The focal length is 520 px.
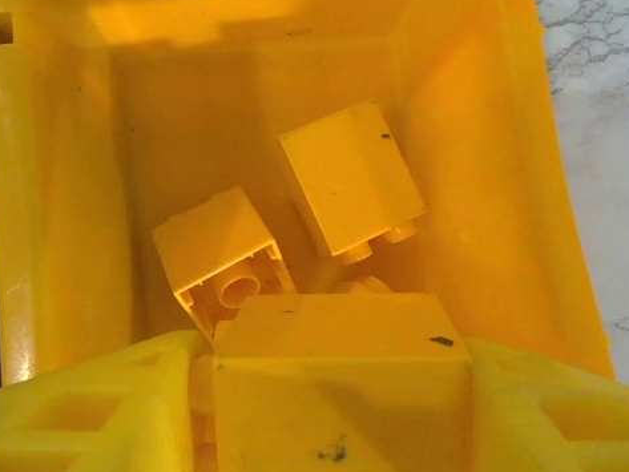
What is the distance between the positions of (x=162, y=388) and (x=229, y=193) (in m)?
0.091

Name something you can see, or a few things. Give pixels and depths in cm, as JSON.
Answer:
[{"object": "yellow bin", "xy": [48, 150], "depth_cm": 10.8}]

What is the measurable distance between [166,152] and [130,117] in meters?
0.017

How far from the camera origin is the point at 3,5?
10.1cm

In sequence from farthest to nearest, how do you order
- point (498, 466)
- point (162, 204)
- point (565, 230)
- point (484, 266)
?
point (162, 204), point (484, 266), point (565, 230), point (498, 466)

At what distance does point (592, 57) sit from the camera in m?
0.200

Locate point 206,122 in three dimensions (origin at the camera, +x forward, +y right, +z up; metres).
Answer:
(0.179, -0.037, 0.039)

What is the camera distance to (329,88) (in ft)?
0.605

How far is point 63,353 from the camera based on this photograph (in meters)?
0.104

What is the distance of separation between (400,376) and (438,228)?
0.097 metres

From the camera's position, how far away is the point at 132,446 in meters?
0.064

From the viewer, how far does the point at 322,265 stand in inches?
7.09

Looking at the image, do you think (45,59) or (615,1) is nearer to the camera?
(45,59)

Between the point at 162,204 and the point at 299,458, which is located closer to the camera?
the point at 299,458

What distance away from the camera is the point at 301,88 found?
7.22 inches

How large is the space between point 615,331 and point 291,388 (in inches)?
6.52

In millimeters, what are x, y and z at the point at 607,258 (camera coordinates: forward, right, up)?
(196, 112, -9)

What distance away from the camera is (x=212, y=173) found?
0.178 metres
